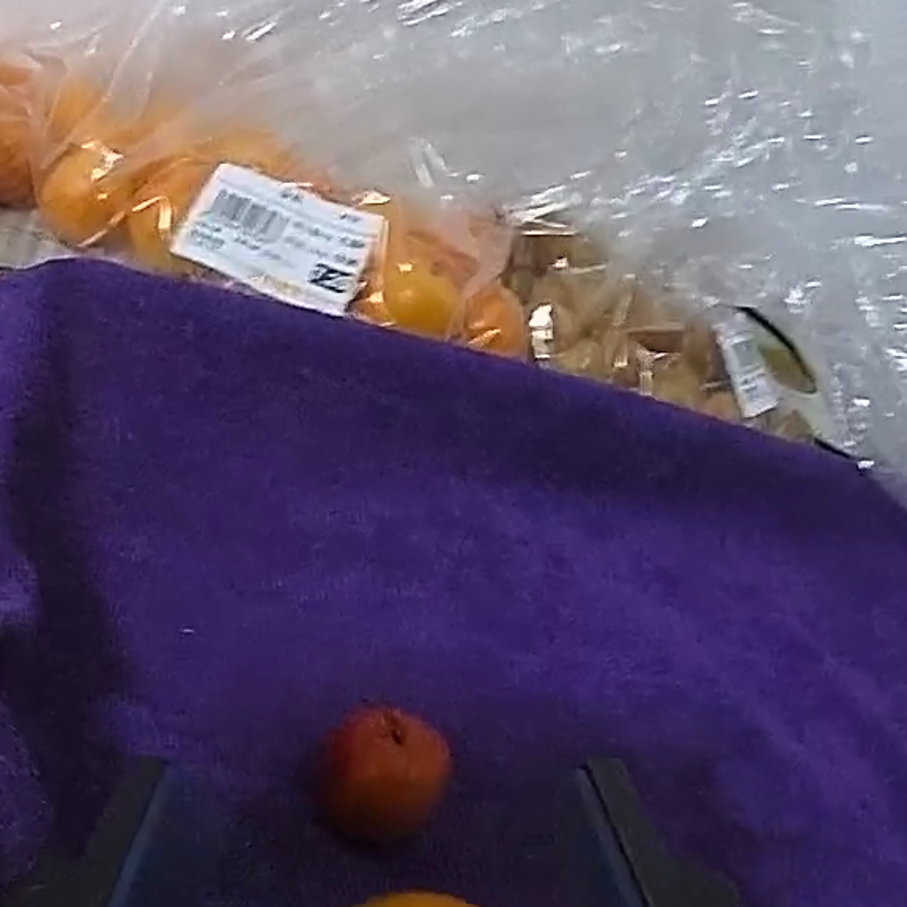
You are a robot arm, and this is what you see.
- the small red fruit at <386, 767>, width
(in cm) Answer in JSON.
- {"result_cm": 2.1}
